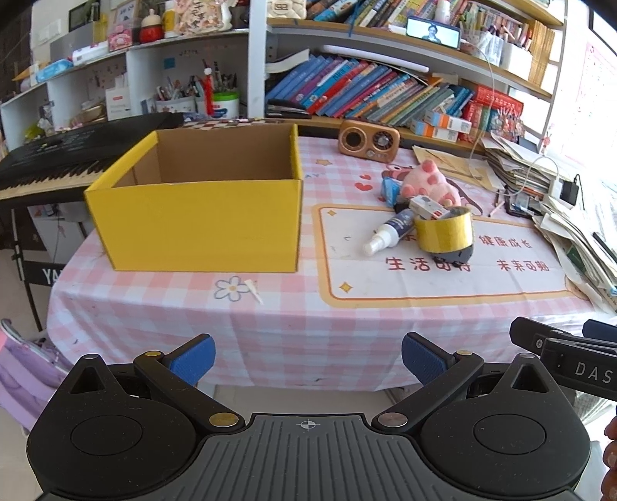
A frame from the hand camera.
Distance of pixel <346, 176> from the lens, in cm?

Close to 54.1 cm.

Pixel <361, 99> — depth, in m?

It's 0.721 m away.

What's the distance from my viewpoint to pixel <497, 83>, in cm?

That's 77.6 cm.

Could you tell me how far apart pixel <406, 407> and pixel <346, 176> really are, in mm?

523 mm

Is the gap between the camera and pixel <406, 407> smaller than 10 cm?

Yes

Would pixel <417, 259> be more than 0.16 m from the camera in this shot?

Yes

